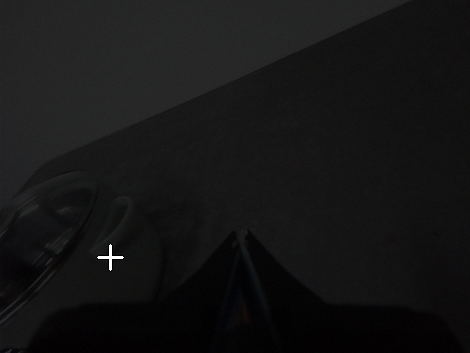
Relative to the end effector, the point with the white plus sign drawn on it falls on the left.
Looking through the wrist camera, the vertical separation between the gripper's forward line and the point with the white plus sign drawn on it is 4.8in down.
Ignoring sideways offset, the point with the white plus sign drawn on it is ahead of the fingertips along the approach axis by 6.4in.
